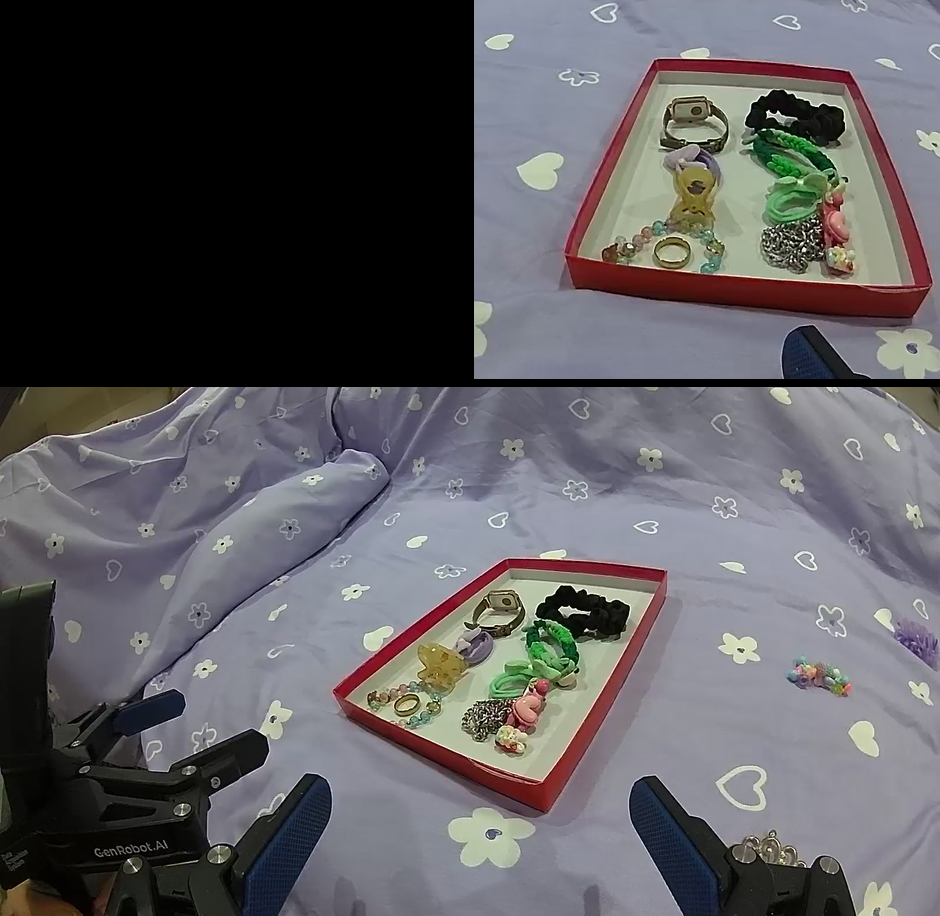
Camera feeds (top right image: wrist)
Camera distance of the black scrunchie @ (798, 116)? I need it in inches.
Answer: 15.1 in
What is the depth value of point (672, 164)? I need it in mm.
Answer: 333 mm
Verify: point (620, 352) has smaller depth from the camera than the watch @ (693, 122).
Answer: Yes
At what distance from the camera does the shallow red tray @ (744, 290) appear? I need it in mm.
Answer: 222 mm
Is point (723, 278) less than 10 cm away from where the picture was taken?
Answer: No
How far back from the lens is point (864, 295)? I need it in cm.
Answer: 21.6 cm
